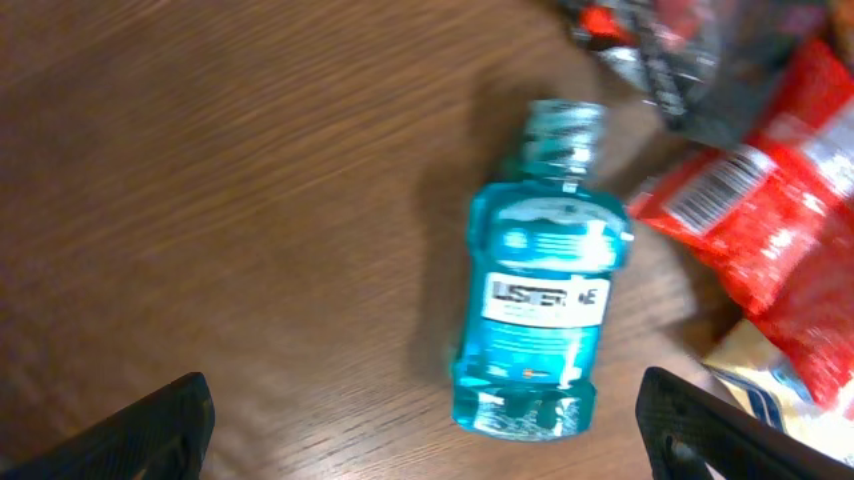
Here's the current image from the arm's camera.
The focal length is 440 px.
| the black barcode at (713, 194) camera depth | 0.197m. |
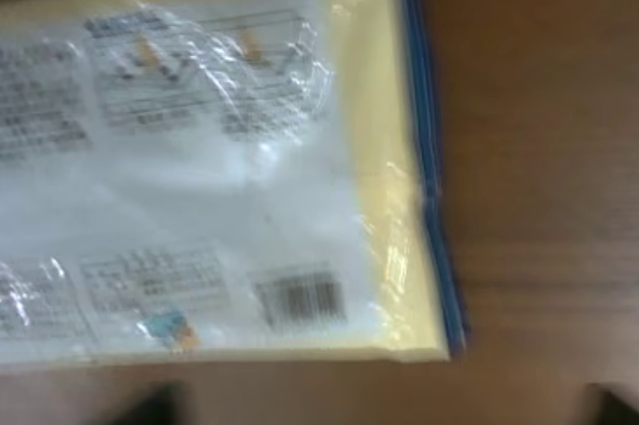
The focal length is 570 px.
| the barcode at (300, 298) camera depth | 0.171m. |
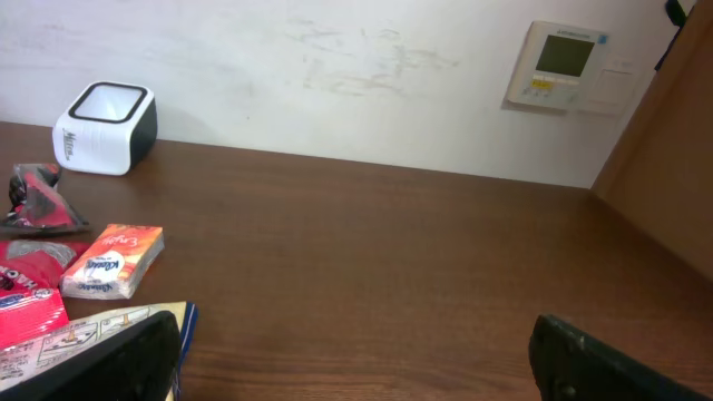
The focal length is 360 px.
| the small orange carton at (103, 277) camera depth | 0.283m. |
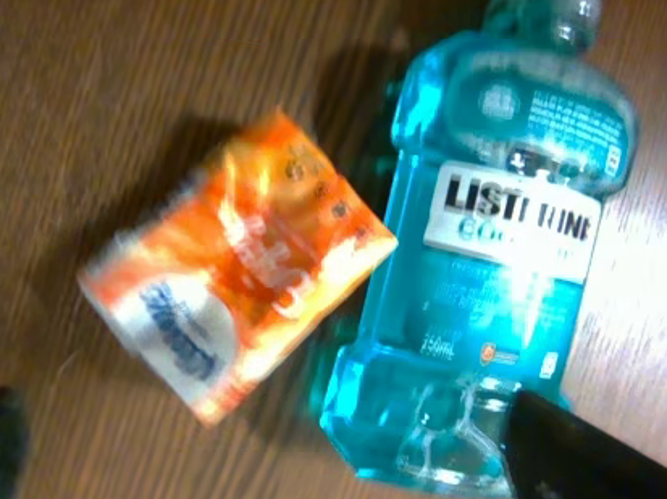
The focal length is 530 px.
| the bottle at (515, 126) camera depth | 0.147m. |
